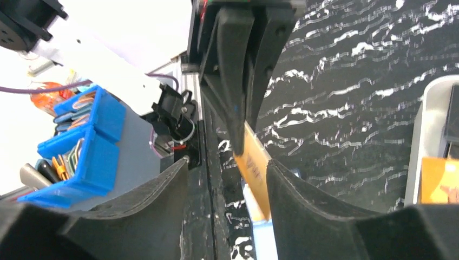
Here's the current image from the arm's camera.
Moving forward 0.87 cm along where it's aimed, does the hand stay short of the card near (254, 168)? yes
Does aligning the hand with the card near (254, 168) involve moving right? yes
